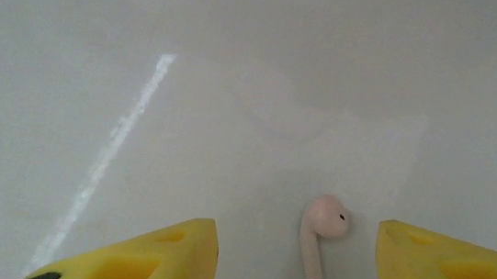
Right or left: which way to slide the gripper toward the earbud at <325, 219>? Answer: right
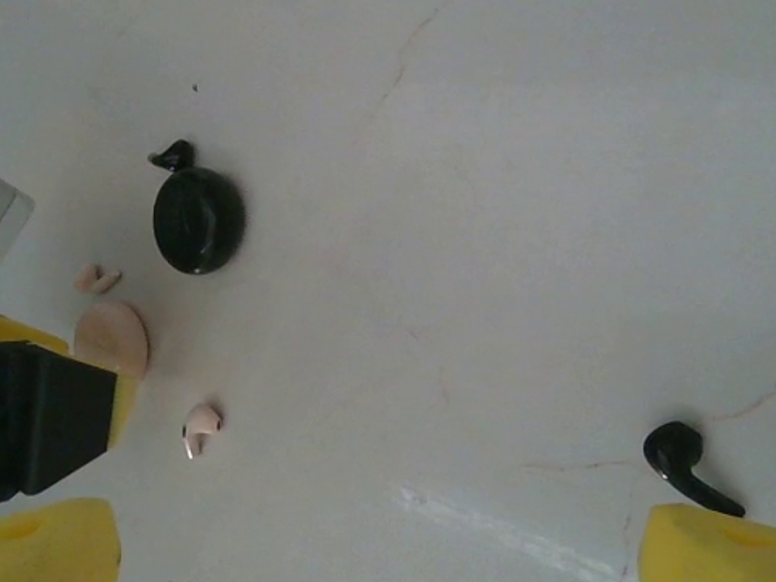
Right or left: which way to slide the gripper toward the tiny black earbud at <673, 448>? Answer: right
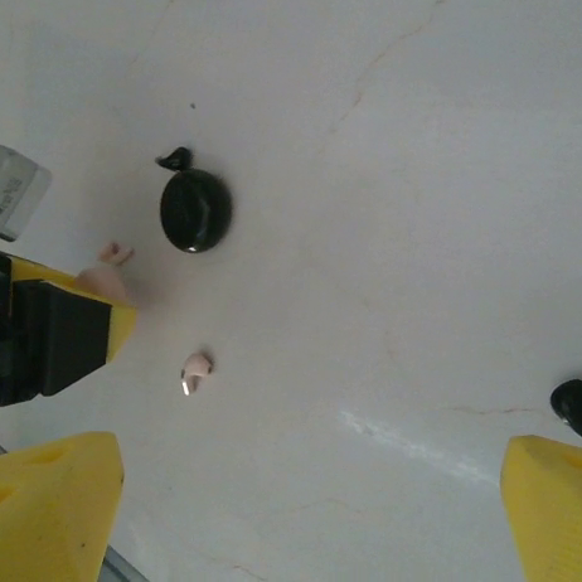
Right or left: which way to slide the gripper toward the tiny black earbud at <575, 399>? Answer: right
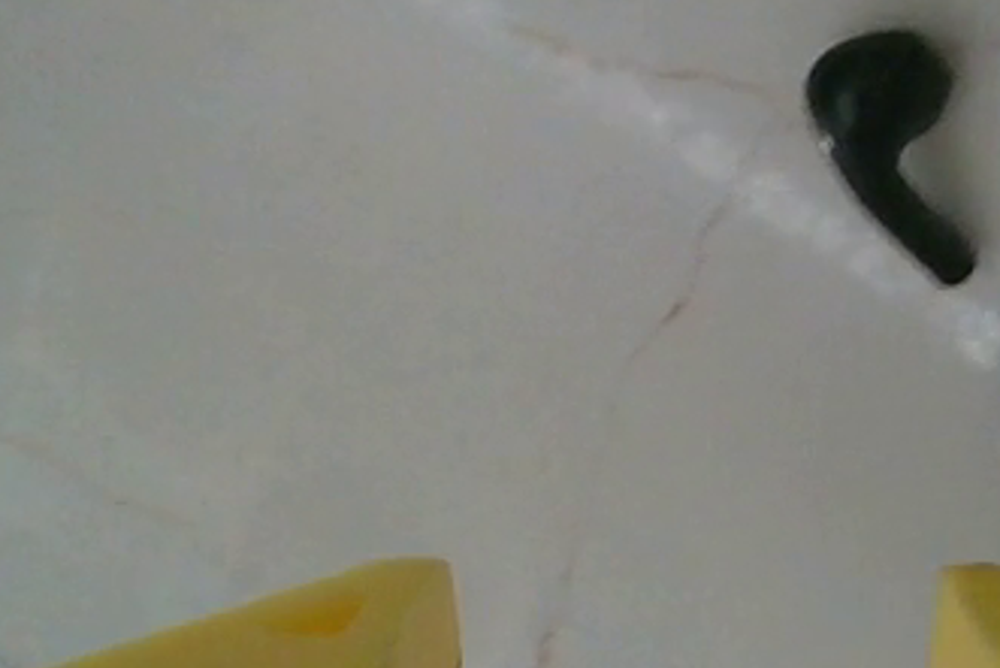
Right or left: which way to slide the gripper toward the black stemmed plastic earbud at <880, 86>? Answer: right
